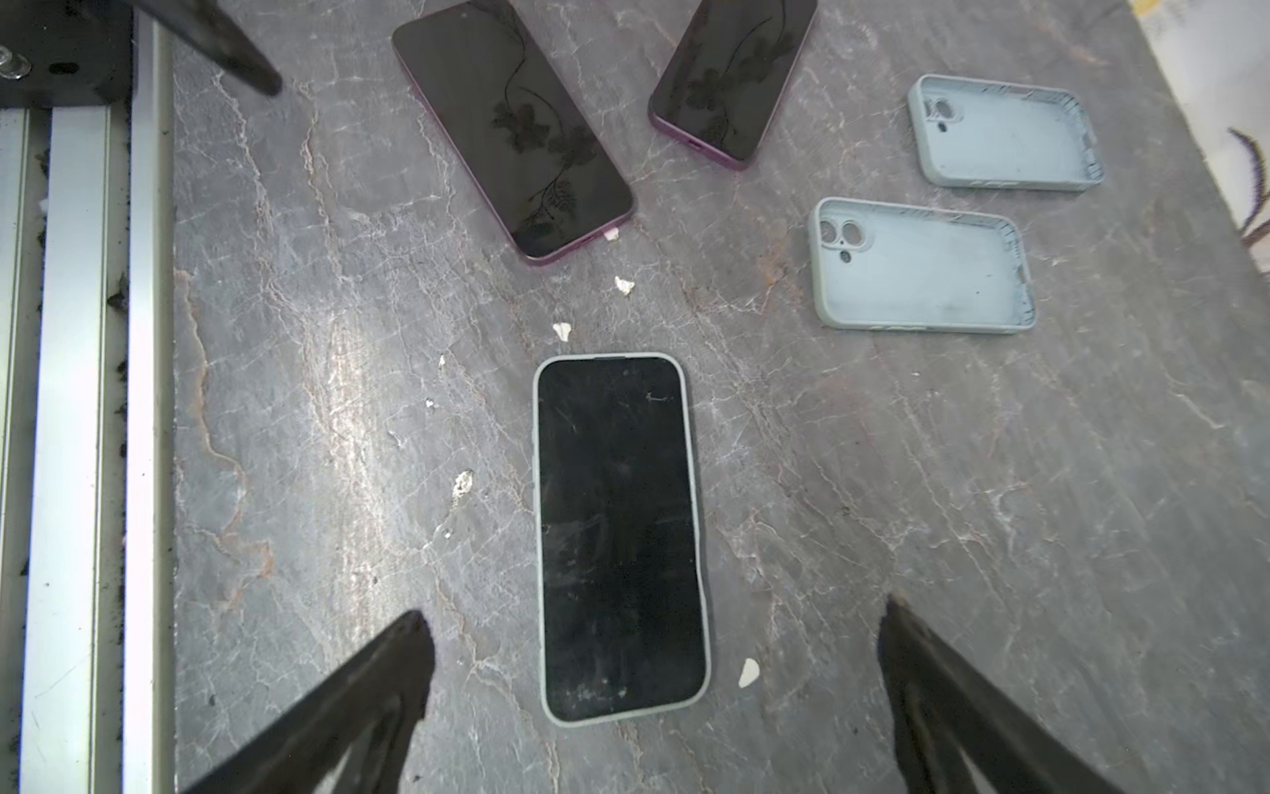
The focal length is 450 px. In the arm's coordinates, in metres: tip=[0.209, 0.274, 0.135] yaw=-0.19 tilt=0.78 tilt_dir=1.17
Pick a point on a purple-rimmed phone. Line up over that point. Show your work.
Purple-rimmed phone: pixel (716, 94)
Going straight down, the gripper lands at: (596, 577)
Offset right in the picture ≈ 0.066 m
Offset up in the picture ≈ 0.257 m
Picture right, in the arm's axes = (cos(yaw), sin(yaw)) = (cos(-0.19), sin(-0.19)) = (0.982, -0.189)
Picture up, in the arm's axes = (-sin(yaw), cos(yaw)) = (0.189, 0.982)
Move = offset right × picture right + offset up × picture up = 0.066 × (0.982, -0.189) + 0.257 × (0.189, 0.982) = (0.113, 0.240) m
Target = tip + move = (0.209, 0.274) + (0.113, 0.240) = (0.322, 0.514) m
Distance to move = √(0.113² + 0.240²) = 0.265 m
Lined up to begin with (within 0.02 m)? 0.265 ≥ 0.02, so no
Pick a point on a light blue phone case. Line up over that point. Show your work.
Light blue phone case: pixel (999, 133)
Going straight down, the gripper lands at: (596, 577)
Offset right in the picture ≈ 0.280 m
Offset up in the picture ≈ 0.271 m
Picture right, in the arm's axes = (cos(yaw), sin(yaw)) = (cos(-0.19), sin(-0.19)) = (0.982, -0.189)
Picture up, in the arm's axes = (-sin(yaw), cos(yaw)) = (0.189, 0.982)
Move = offset right × picture right + offset up × picture up = 0.280 × (0.982, -0.189) + 0.271 × (0.189, 0.982) = (0.326, 0.213) m
Target = tip + move = (0.209, 0.274) + (0.326, 0.213) = (0.535, 0.487) m
Distance to move = √(0.326² + 0.213²) = 0.389 m
Lined up to begin with (within 0.02 m)? 0.389 ≥ 0.02, so no
